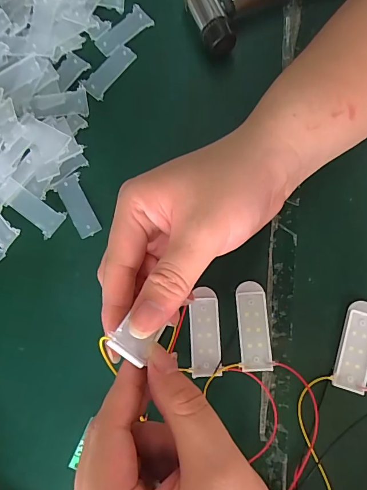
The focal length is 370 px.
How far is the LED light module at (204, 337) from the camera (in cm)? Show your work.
Edges: (203, 286), (207, 377)
Physical size ≈ 6.1 cm
Size in pixels = √((207 - 203)² + (377 - 286)²) = 91 px
Depth = focal length × physical size / size in pixels = 370 × 6.1 / 91 = 24.8 cm
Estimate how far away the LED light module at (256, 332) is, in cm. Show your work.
Edges: (248, 281), (258, 371)
Physical size ≈ 6.1 cm
Size in pixels = √((258 - 248)² + (371 - 281)²) = 91 px
Depth = focal length × physical size / size in pixels = 370 × 6.1 / 91 = 24.8 cm
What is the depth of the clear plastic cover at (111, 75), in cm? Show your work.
Edges: (132, 51), (89, 94)
Physical size ≈ 4.8 cm
Size in pixels = √((132 - 89)² + (94 - 51)²) = 61 px
Depth = focal length × physical size / size in pixels = 370 × 4.8 / 61 = 29.1 cm
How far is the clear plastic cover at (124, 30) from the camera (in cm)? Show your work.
Edges: (102, 53), (145, 12)
Physical size ≈ 4.7 cm
Size in pixels = √((145 - 102)² + (53 - 12)²) = 59 px
Depth = focal length × physical size / size in pixels = 370 × 4.7 / 59 = 29.5 cm
